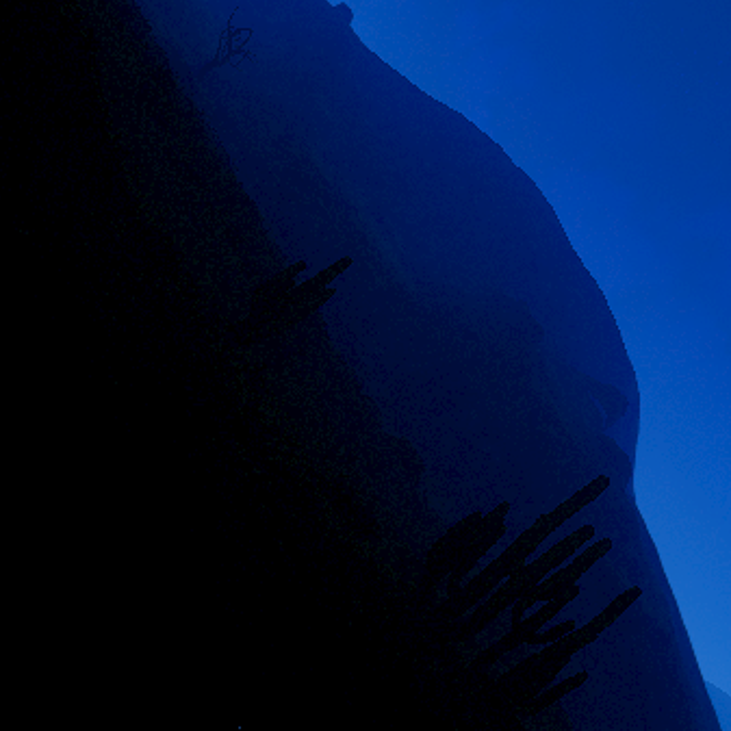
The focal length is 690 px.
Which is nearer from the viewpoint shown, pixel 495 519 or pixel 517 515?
pixel 495 519

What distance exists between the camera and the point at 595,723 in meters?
40.3

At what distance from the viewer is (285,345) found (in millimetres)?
27627

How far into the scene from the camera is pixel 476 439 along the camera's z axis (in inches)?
2004

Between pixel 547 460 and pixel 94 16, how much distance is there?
148 feet

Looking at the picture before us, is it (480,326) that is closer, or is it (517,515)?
(517,515)

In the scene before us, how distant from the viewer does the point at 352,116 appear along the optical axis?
3031 inches

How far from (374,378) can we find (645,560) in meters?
30.6

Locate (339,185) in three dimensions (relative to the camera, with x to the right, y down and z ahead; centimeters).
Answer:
(-251, -1663, 6373)

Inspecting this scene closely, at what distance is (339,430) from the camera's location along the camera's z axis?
28.8 m

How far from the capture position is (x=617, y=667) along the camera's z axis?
43955 mm

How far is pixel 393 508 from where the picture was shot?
29518mm

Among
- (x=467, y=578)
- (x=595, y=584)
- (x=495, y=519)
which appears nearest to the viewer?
(x=495, y=519)

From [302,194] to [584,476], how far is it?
31967 mm

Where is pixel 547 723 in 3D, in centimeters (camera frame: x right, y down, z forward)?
(625, 1246, 2535)

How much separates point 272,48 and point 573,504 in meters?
69.4

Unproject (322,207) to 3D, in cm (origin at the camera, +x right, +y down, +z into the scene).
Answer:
(-366, -1306, 5679)

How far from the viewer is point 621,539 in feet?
190

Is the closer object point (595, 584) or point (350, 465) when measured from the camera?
point (350, 465)

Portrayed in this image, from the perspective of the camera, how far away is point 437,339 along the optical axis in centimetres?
5761

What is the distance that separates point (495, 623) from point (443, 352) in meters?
29.4

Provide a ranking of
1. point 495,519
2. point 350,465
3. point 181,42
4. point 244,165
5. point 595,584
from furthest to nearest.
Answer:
point 181,42, point 244,165, point 595,584, point 350,465, point 495,519

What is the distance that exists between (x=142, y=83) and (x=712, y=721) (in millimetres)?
68989
